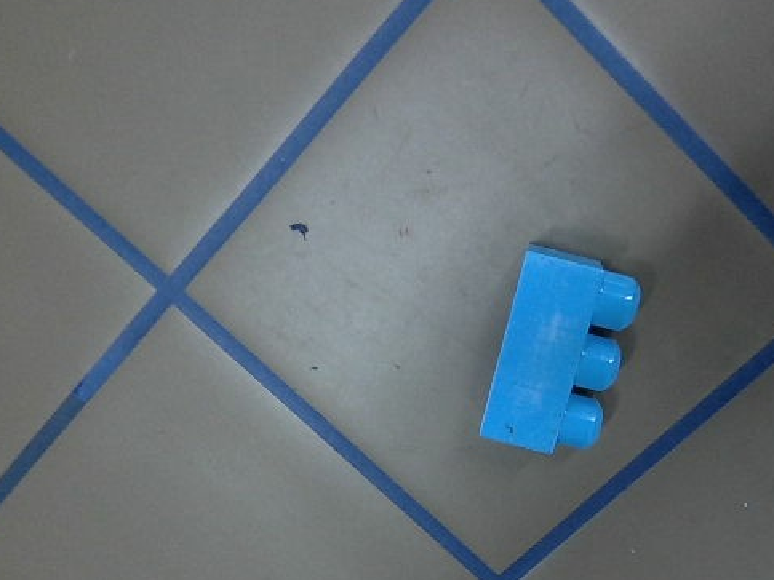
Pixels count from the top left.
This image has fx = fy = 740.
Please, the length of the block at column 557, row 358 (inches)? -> 3.8 inches
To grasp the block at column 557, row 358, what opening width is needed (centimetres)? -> 5.6 centimetres
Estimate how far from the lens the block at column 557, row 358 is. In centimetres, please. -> 35.0 centimetres
